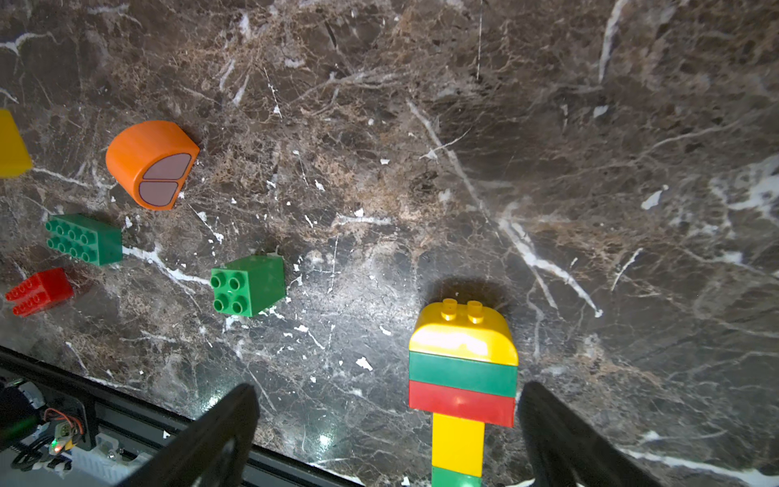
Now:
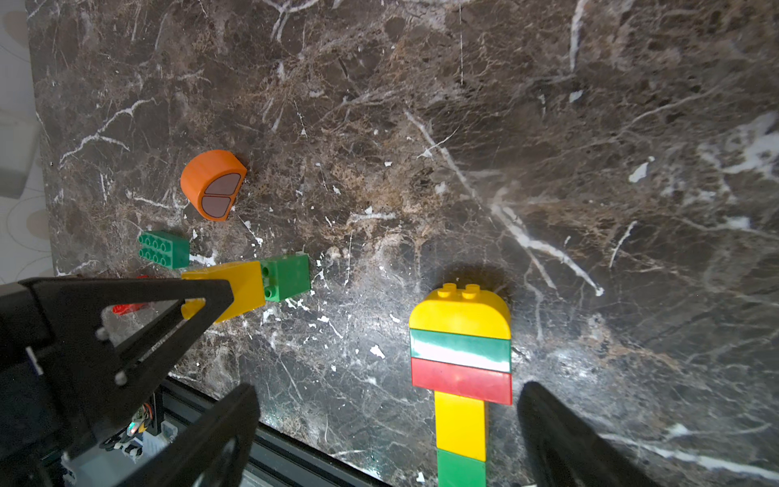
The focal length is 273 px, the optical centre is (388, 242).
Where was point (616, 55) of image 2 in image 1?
[647, 72]
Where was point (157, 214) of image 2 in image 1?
[70, 192]
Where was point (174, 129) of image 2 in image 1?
[88, 82]
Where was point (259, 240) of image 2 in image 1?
[219, 236]
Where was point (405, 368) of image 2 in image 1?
[395, 381]
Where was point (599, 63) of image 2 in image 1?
[628, 78]
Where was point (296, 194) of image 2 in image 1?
[267, 186]
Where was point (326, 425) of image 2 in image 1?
[304, 435]
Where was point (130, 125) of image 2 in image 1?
[16, 67]
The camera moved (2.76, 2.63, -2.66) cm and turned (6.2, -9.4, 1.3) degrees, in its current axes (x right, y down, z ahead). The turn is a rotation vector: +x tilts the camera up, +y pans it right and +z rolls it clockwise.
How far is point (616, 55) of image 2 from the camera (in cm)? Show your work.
Match in image 1: (647, 72)
Lens distortion: small, but non-square pixels can throw off triangulation
Estimated depth ≈ 15.3 cm
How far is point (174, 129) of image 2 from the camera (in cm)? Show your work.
Match in image 1: (88, 82)
Lens distortion: small, but non-square pixels can throw off triangulation
Estimated depth ≈ 32.4 cm
